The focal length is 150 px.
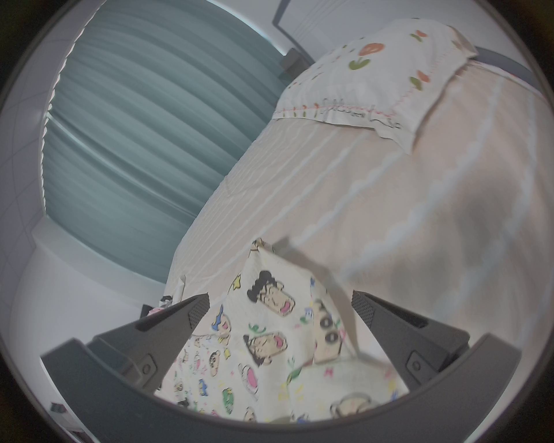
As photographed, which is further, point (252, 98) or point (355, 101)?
point (252, 98)

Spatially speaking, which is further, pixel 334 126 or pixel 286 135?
pixel 286 135

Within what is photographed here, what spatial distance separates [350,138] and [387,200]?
148 millimetres

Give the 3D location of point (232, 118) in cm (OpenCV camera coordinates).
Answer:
(-35.0, -82.9, 102.4)

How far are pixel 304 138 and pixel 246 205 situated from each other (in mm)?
240

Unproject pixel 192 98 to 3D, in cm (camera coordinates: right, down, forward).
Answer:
(-64.8, -94.5, 84.0)

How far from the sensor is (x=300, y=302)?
152mm

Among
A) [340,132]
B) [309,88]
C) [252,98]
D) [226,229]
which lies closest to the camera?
[340,132]

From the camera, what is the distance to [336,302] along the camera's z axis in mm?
132

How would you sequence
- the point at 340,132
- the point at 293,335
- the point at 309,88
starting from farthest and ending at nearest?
1. the point at 309,88
2. the point at 340,132
3. the point at 293,335

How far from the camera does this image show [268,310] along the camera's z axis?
164mm

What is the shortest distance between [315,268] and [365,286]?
6.2 centimetres

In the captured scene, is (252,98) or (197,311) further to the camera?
(252,98)

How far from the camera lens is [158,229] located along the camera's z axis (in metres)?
1.447

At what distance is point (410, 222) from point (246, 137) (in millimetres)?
1307

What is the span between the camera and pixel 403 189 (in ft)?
0.413

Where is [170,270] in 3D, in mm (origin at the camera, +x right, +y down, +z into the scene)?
(-922, 427, 1101)

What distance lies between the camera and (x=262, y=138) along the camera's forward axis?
73.7 cm

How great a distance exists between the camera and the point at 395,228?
11.9 cm

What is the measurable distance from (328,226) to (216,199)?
821 millimetres

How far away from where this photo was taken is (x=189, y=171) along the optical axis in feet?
3.866

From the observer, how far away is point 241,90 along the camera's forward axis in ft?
2.992

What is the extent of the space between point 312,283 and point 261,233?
17.3 centimetres
